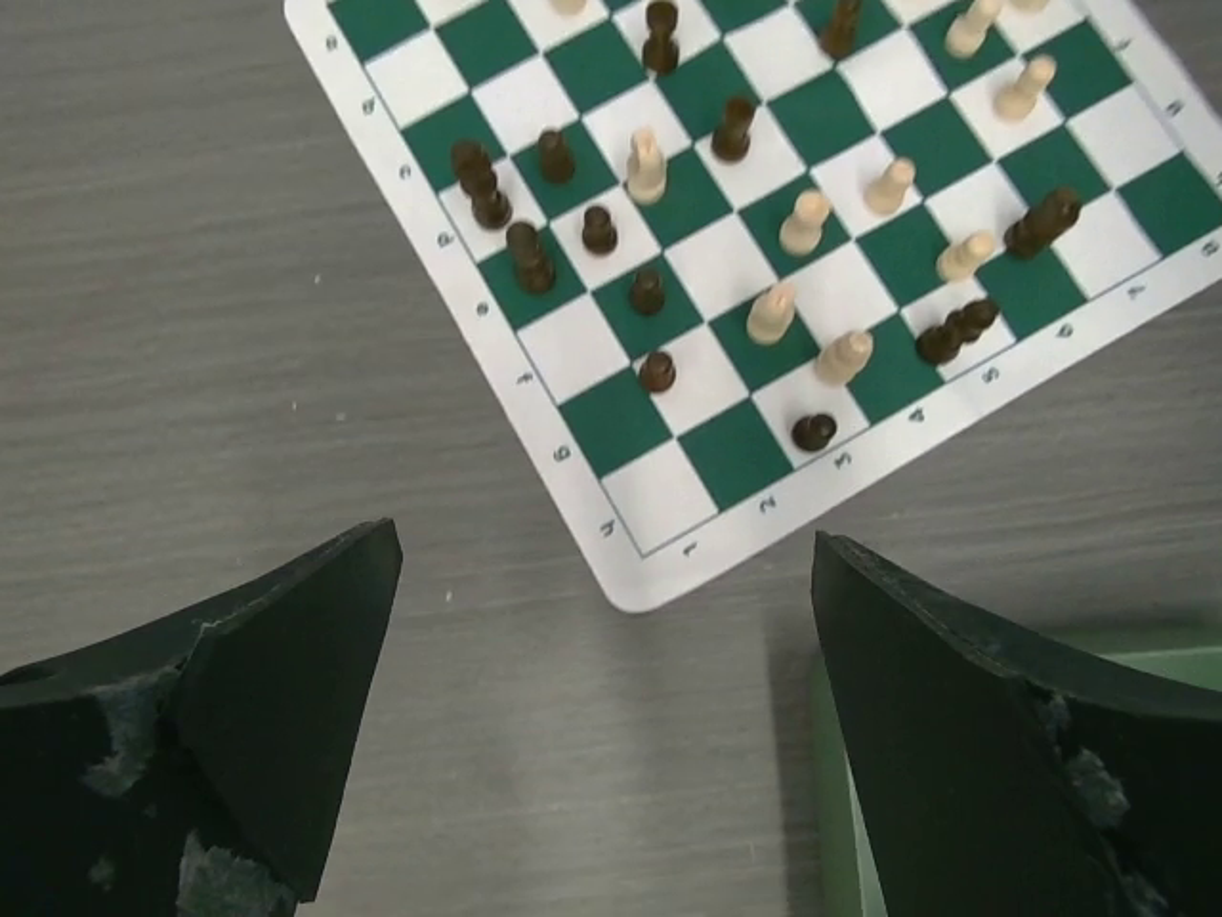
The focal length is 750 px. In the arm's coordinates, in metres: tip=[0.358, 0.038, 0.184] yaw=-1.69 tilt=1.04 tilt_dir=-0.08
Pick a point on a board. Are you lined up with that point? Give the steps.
Board: pixel (673, 486)
Going straight down, the gripper lands at: (630, 567)
Gap right in the image ≈ 0.017 m
Gap up in the image ≈ 0.034 m
Image right, in the arm's axes = (cos(yaw), sin(yaw)) = (cos(-1.69), sin(-1.69)) = (-0.119, -0.993)
Image up, in the arm's axes = (-sin(yaw), cos(yaw)) = (0.993, -0.119)
Move = gap right × image right + gap up × image up = 0.017 × (-0.119, -0.993) + 0.034 × (0.993, -0.119) = (0.032, -0.021) m
Goal = tip + move = (0.358, 0.038) + (0.032, -0.021) = (0.390, 0.017) m
Distance to move = √(0.032² + (-0.021)²) = 0.038 m
Lined up (within 0.02 m)? 0.038 ≥ 0.02, so no
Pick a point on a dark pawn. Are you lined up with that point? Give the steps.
Dark pawn: pixel (732, 138)
Going straight down, the gripper lands at: (630, 567)
Gap right in the image ≈ 0.043 m
Gap up in the image ≈ 0.182 m
Image right, in the arm's axes = (cos(yaw), sin(yaw)) = (cos(-1.69), sin(-1.69)) = (-0.119, -0.993)
Image up, in the arm's axes = (-sin(yaw), cos(yaw)) = (0.993, -0.119)
Move = gap right × image right + gap up × image up = 0.043 × (-0.119, -0.993) + 0.182 × (0.993, -0.119) = (0.176, -0.064) m
Goal = tip + move = (0.358, 0.038) + (0.176, -0.064) = (0.534, -0.026) m
Distance to move = √(0.176² + (-0.064)²) = 0.187 m
Lined up (within 0.02 m)? 0.187 ≥ 0.02, so no
